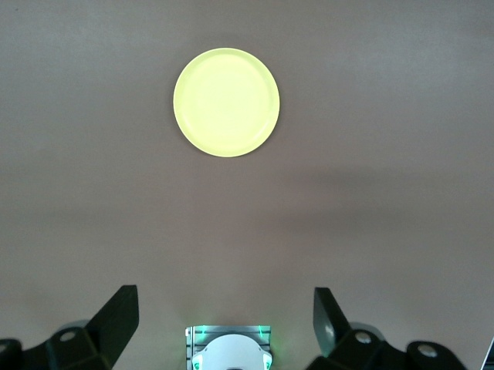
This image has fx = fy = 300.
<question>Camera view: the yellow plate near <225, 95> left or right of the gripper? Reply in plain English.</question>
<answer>The yellow plate near <225, 95> lies to the gripper's left.</answer>
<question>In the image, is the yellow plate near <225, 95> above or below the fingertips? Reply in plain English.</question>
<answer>The yellow plate near <225, 95> appears above the fingertips in the image.</answer>
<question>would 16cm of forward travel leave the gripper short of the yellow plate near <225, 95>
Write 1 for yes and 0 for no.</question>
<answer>1</answer>
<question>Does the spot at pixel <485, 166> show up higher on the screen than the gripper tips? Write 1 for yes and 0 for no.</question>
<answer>1.</answer>
